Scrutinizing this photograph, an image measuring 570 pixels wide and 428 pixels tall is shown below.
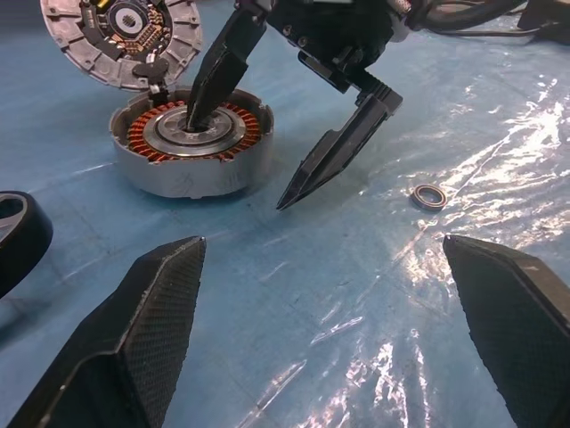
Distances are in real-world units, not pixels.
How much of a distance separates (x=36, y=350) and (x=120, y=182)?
10.2 centimetres

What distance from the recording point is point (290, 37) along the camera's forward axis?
165mm

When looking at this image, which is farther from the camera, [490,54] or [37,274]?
[490,54]

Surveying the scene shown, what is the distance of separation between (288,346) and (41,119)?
0.23 meters

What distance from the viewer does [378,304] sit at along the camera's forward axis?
156 millimetres

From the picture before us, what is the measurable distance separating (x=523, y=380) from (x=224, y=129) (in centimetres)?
17.9

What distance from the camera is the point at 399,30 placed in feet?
0.51

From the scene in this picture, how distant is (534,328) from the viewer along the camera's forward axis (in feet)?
0.22

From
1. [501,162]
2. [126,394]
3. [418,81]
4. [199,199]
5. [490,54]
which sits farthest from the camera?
[490,54]

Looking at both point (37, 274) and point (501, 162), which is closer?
point (37, 274)

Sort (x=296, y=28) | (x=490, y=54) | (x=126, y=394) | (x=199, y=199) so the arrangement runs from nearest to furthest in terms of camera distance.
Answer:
1. (x=126, y=394)
2. (x=296, y=28)
3. (x=199, y=199)
4. (x=490, y=54)

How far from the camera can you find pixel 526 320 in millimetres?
68

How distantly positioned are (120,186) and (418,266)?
6.61 inches

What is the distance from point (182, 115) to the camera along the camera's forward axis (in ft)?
0.70

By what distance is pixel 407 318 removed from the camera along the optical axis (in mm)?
152

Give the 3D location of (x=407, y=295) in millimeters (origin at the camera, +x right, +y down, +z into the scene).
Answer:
(55, 37, 160)

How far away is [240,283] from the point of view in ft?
0.52

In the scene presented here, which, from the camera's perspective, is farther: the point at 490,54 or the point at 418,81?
the point at 490,54

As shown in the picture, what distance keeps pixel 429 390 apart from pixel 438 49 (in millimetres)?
394

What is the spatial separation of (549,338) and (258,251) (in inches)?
4.92

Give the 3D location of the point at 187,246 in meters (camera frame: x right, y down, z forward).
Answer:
(-0.026, 0.008, 0.091)

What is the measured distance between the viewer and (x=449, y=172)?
233mm

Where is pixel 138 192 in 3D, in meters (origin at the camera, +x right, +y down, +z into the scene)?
(-0.085, -0.013, 0.198)
